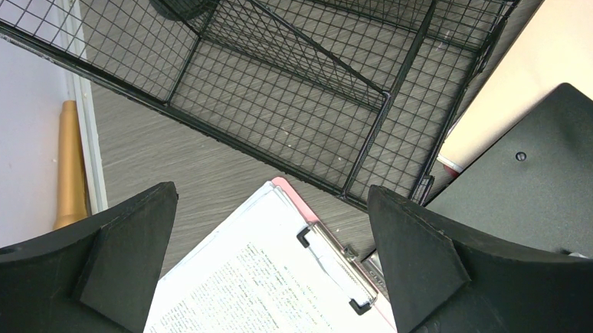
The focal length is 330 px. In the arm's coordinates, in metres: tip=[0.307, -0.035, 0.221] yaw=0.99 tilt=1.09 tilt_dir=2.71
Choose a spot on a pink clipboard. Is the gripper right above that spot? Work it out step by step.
Pink clipboard: at (311, 217)
Spot straight below the gripper: (326, 204)
Gap right in the image ≈ -0.015 m
Gap up in the image ≈ -0.013 m
Image right, in the arm's axes = (cos(yaw), sin(yaw)) = (cos(0.99), sin(0.99)) = (0.549, 0.836)
Image up, in the arm's axes = (-sin(yaw), cos(yaw)) = (-0.836, 0.549)
Move = gap right * image right + gap up * image up = -0.015 * (0.549, 0.836) + (-0.013) * (-0.836, 0.549) = (0.003, -0.020) m
Target = tip + move = (0.307, -0.035) + (0.003, -0.020) = (0.310, -0.055) m
Distance to move = sqrt(0.003^2 + (-0.020)^2) = 0.02022 m
Lined up (within 0.02 m)? 0.02022 >= 0.02, so no
